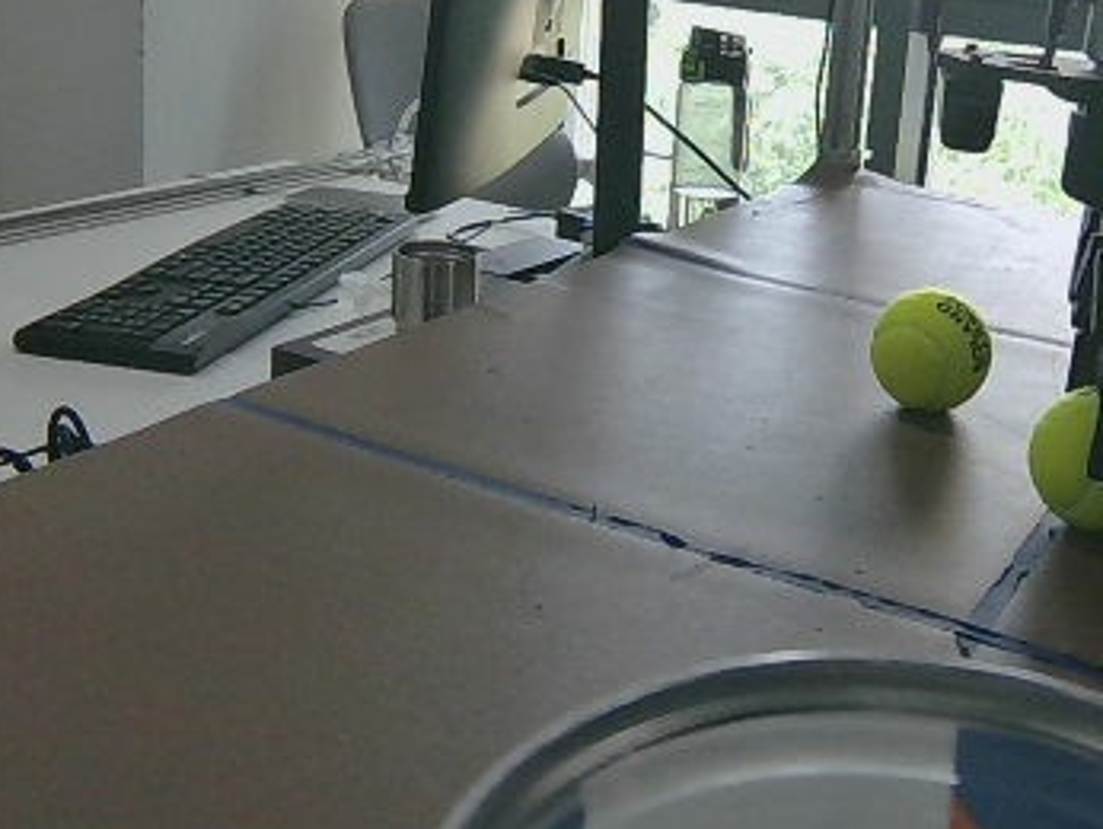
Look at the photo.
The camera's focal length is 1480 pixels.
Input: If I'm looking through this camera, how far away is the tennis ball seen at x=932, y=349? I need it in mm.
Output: About 799 millimetres.
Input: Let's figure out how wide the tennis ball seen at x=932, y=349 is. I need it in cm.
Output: Looks like 6.4 centimetres.
